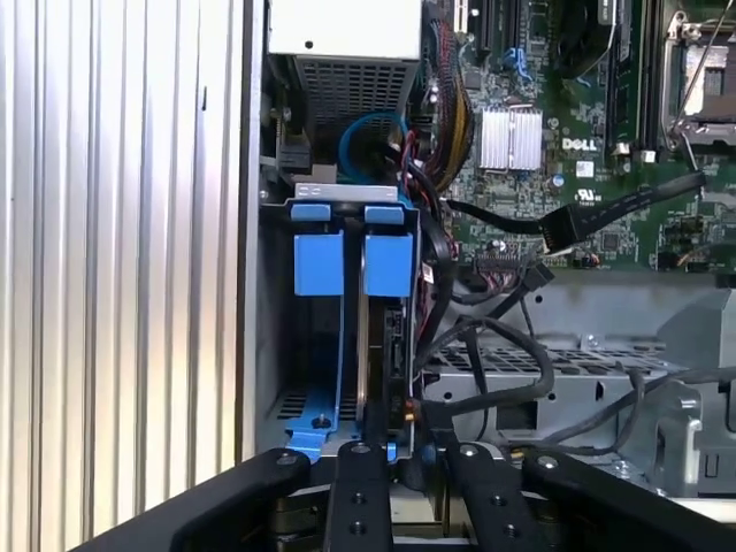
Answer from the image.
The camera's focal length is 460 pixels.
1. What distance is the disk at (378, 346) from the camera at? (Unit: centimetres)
The camera is 20.4 centimetres from the disk at (378, 346).
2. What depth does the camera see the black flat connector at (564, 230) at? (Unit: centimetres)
Close to 16.0 centimetres.
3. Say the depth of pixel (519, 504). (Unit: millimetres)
88 millimetres or so.
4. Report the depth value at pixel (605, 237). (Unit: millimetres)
Close to 339 millimetres.
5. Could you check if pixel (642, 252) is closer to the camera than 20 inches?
yes
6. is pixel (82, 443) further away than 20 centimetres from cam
yes
